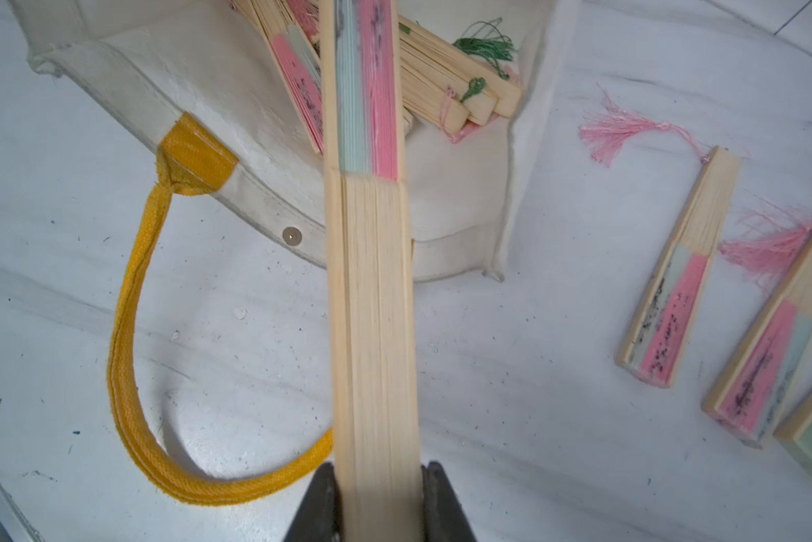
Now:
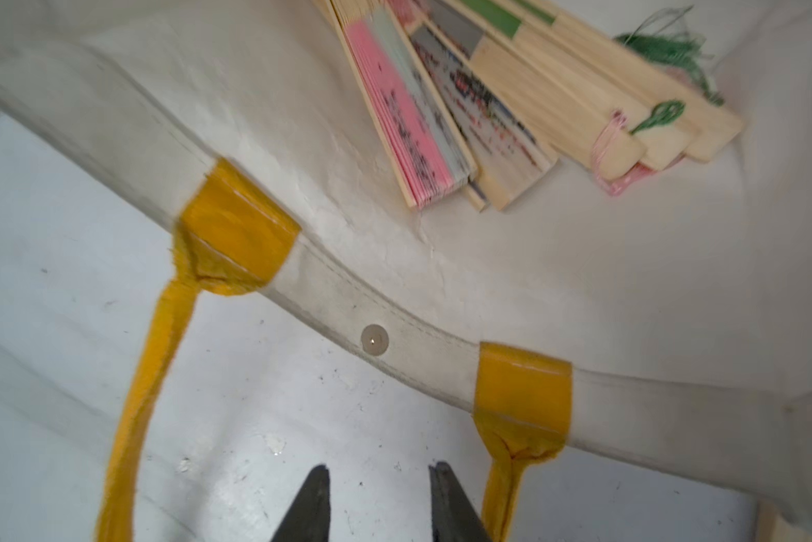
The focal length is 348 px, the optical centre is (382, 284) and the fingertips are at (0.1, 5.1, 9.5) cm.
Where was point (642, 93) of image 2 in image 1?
[463, 75]
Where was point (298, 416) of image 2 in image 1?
[254, 294]
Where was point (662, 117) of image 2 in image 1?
[474, 88]
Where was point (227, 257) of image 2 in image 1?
[190, 171]
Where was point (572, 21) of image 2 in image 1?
[420, 31]
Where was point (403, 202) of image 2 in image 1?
[312, 151]
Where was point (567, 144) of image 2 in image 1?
[422, 110]
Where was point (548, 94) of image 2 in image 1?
[407, 78]
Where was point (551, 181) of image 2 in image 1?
[415, 136]
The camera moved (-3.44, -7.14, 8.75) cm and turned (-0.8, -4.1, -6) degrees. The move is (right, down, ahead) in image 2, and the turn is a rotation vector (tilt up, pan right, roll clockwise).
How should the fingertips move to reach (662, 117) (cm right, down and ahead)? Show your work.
Match in image 1: (474, 88)
Lens distortion: small
Without the rotation = (474, 88) rotated by (0.8, 4.1, 6) degrees = (523, 89)
Disparity in x = 523 - 662 = -139 px
Pixels from centre = 523 - 382 = 141 px
Depth = (focal length × move right - pixels from centre × move ahead) / disparity = (348 × (-3.44) - 141 × 8.75) / (-139) = (-1197.12 - 1233.75) / (-139) = -2430.87 / (-139) = 17.5 cm
Right of the camera ≈ 14.1 cm
Down from the camera ≈ -7.9 cm
From the fingertips = (right, down, depth) - fingertips = (14.1, -7.9, 17.5) - (0.1, 5.1, 9.5) = (14.0, -13.0, 8.0) cm
Between the fingers? no
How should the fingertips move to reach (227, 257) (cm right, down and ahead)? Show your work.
Match in image 1: (190, 171)
Lens distortion: small, but non-square pixels can throw off triangulation
Depth ≈ 12.2 cm
Right of the camera = (x - centre x) × depth / focal length = (227 - 382) × 12.2 / 348 = -5.4 cm
Down from the camera = (y - centre y) × depth / focal length = (257 - 284) × 12.2 / 348 = -0.9 cm
From the fingertips = (right, down, depth) - fingertips = (-5.4, -0.9, 12.2) - (0.1, 5.1, 9.5) = (-5.5, -6.0, 2.7) cm
Between the fingers? no
